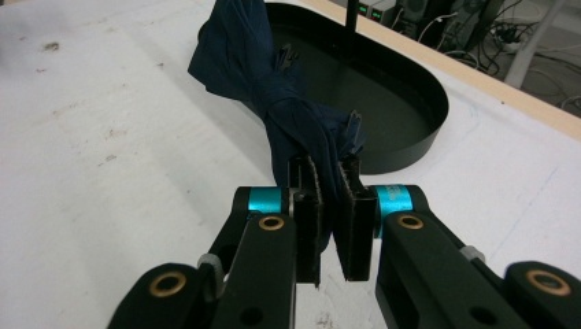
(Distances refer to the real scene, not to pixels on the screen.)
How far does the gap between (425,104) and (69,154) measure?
0.340 m

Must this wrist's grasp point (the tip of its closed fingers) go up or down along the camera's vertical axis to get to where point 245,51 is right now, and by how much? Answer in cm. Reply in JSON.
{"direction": "up", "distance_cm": 5.6}

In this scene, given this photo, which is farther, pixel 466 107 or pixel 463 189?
pixel 466 107

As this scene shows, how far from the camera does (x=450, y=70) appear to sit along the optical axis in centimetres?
37.6

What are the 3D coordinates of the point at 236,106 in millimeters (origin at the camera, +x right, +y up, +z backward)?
(-55, 59, -306)

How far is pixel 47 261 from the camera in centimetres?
20.2

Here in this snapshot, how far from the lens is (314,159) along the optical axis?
0.100 metres

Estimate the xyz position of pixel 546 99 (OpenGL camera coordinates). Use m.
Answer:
(1.184, 0.300, -1.368)

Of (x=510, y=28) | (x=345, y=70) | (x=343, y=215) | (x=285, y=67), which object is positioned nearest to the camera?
(x=343, y=215)

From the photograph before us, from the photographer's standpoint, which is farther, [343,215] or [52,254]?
[52,254]

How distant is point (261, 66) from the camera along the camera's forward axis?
12.9 cm

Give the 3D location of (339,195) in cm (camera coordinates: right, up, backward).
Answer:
(1.5, -1.0, -9.1)

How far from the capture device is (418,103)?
306mm

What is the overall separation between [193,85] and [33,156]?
0.159 metres

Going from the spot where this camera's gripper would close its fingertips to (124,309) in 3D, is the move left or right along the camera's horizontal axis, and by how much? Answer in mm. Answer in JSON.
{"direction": "left", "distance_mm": 36}

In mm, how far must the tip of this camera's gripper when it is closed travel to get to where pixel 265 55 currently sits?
61

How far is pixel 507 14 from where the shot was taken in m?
1.856

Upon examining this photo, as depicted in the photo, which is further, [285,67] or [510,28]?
[510,28]

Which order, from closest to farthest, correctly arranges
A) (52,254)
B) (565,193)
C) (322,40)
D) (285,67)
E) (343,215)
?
(343,215) < (285,67) < (52,254) < (565,193) < (322,40)

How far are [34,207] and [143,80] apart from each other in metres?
0.168

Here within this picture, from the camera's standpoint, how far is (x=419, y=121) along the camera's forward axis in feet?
0.955

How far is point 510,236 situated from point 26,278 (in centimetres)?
33.5

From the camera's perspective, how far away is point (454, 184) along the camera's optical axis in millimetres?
246

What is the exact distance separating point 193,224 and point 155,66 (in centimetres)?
22.4

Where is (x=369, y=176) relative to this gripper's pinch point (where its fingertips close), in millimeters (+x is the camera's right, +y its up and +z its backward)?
(57, -4, -138)

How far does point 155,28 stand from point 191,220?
318mm

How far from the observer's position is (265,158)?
0.860ft
